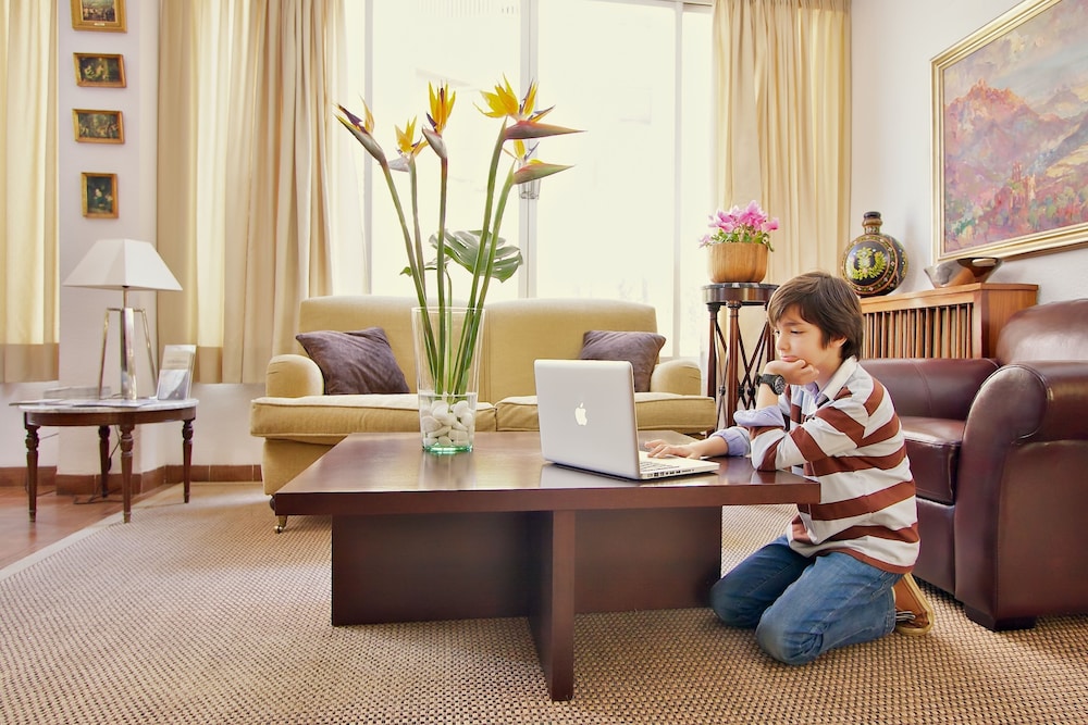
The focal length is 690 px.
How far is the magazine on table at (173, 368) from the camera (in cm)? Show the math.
Endpoints: (179, 344), (172, 400)
Real size ≈ 24.5 cm
Size in the image = √((179 - 172)² + (400 - 344)²) = 56 px
Distance from the camera = focal length · real size / size in the image = 690 · 24.5 / 56 = 301.9 cm
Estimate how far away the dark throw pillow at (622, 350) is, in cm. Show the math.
Endpoints: (579, 357), (659, 357)
Real size ≈ 35.6 cm
Size in the image = 659 - 579 = 80 px
Distance from the camera = focal length · real size / size in the image = 690 · 35.6 / 80 = 307.1 cm
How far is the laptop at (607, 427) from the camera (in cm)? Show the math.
Endpoints: (545, 460), (717, 464)
Real size ≈ 32.4 cm
Size in the image = √((717 - 545)² + (464 - 460)²) = 172 px
Distance from the camera = focal length · real size / size in the image = 690 · 32.4 / 172 = 130.0 cm
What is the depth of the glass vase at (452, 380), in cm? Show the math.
Endpoints: (448, 306), (447, 454)
Real size ≈ 32.8 cm
Size in the image = √((448 - 447)² + (454 - 306)²) = 148 px
Distance from the camera = focal length · real size / size in the image = 690 · 32.8 / 148 = 152.9 cm
